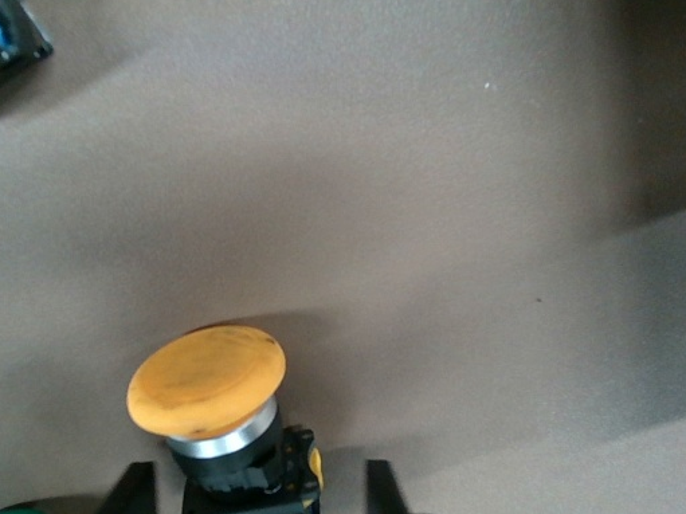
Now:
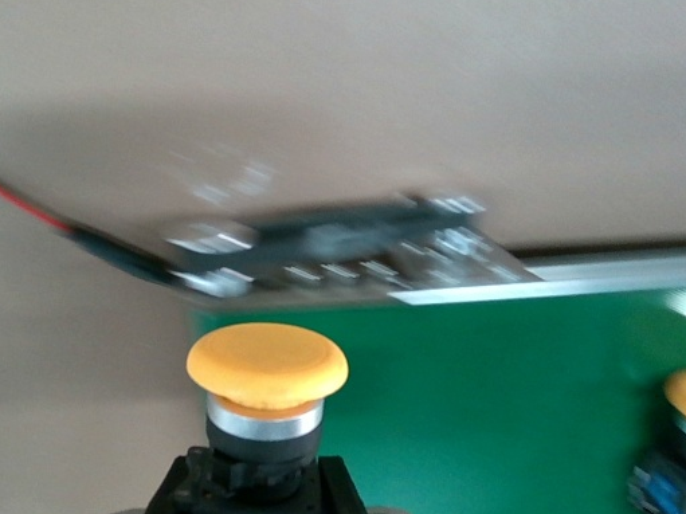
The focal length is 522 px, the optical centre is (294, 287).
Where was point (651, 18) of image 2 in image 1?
out of view
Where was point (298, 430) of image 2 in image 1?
moved
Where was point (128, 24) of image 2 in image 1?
out of view
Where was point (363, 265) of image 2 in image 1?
out of view
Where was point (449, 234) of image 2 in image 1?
out of view
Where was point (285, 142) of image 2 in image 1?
out of view
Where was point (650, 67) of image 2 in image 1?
out of view
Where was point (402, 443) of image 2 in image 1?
out of view
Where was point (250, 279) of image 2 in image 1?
out of view
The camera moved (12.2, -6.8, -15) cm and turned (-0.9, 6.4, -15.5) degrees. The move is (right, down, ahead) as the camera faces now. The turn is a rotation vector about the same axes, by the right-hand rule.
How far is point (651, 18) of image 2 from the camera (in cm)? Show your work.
In image 1: out of view, so can't triangulate
Estimated depth ≈ 22.5 cm
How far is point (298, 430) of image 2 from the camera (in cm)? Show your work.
In image 1: it moved, so can't triangulate
Estimated depth ≈ 12.3 cm
